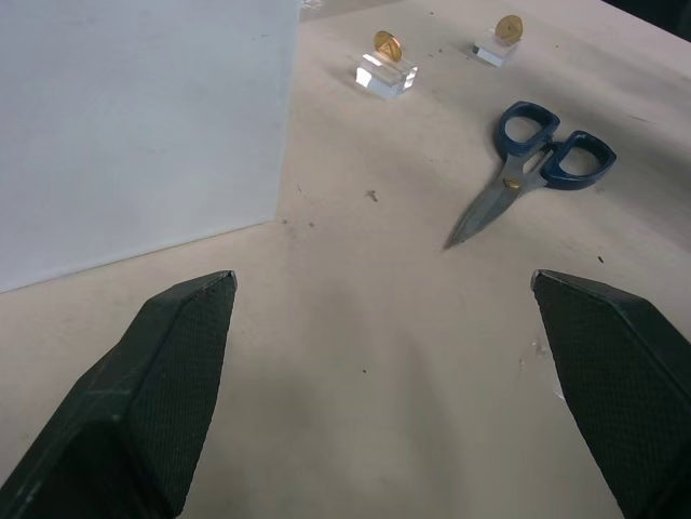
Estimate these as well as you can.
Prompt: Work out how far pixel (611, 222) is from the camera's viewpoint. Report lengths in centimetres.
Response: 23.9 centimetres

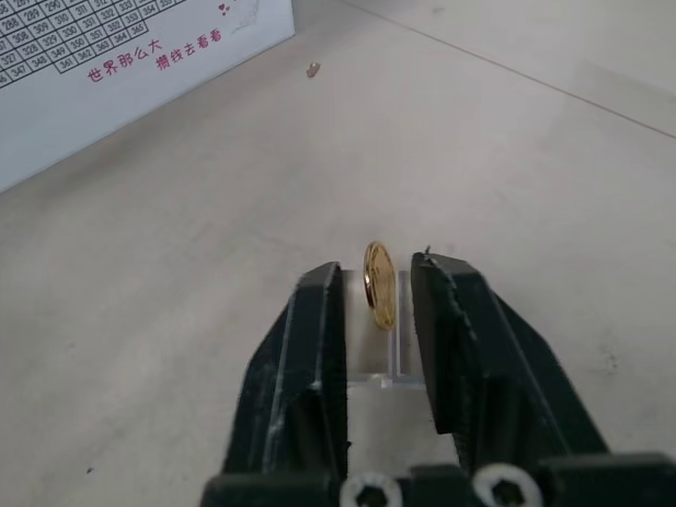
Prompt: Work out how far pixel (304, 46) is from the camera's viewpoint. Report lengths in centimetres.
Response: 19.8 centimetres

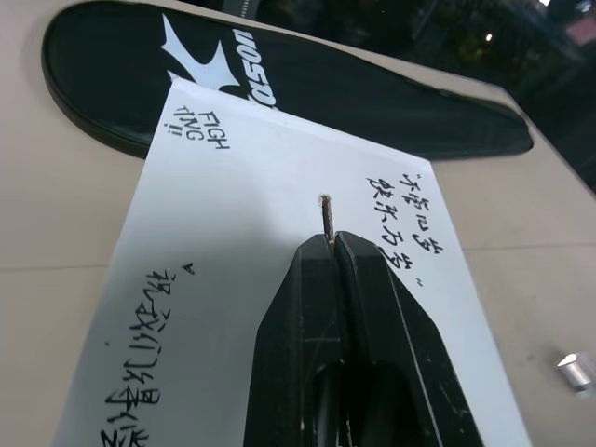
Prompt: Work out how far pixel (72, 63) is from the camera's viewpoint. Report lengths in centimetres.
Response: 29.2 centimetres

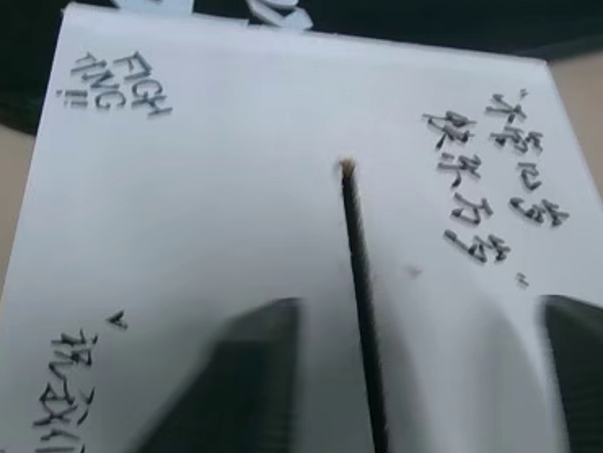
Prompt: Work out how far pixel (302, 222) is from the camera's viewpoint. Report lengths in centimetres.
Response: 13.2 centimetres

